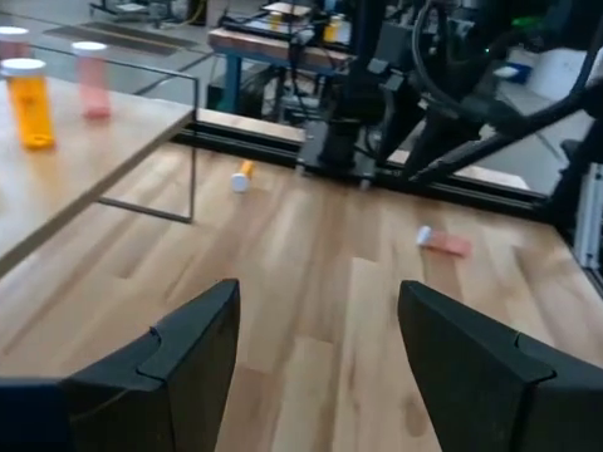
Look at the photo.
**remaining end effector advance to the white round cap at pixel x=4, y=33 in m? Number only.**
0.285

**State whether the yellow bottle at pixel x=20, y=69 appears left or right of the gripper.**
left

**Distance the end effector must still advance to draw level with the pink medicine bottle at pixel x=91, y=50 in m? Number only.**
0.278

